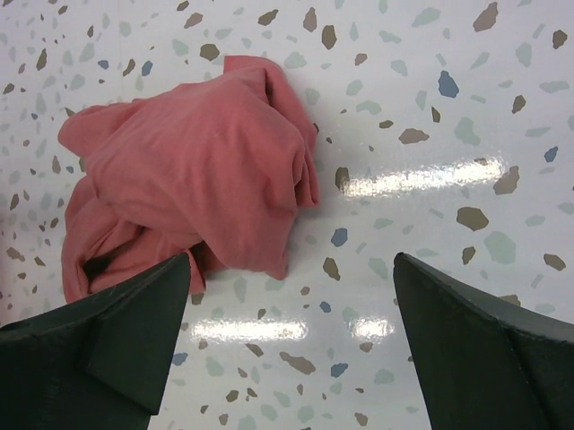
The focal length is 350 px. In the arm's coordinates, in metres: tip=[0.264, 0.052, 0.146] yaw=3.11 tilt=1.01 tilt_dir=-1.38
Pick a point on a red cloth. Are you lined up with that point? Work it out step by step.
Red cloth: pixel (200, 169)
Going straight down, the gripper lands at: (349, 258)
Gap right in the picture ≈ -0.074 m
Gap up in the picture ≈ 0.055 m
Picture right, in the arm's axes = (cos(yaw), sin(yaw)) = (cos(3.11), sin(3.11)) = (-1.000, 0.032)
Picture up, in the arm's axes = (-sin(yaw), cos(yaw)) = (-0.032, -1.000)
Move = gap right * picture right + gap up * picture up = -0.074 * (-1.000, 0.032) + 0.055 * (-0.032, -1.000) = (0.072, -0.057) m
Target = tip + move = (0.264, 0.052) + (0.072, -0.057) = (0.336, -0.005) m
Length of the move = sqrt(0.072^2 + (-0.057)^2) = 0.092 m
Lined up (within 0.02 m)? 0.092 >= 0.02, so no
